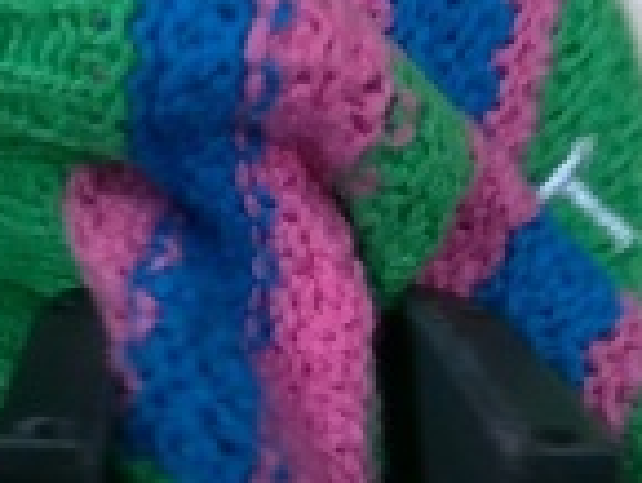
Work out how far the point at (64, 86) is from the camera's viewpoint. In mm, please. 79 mm.
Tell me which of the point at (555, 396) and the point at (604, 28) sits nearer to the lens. The point at (555, 396).
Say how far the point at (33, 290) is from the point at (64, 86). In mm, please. 27 mm.
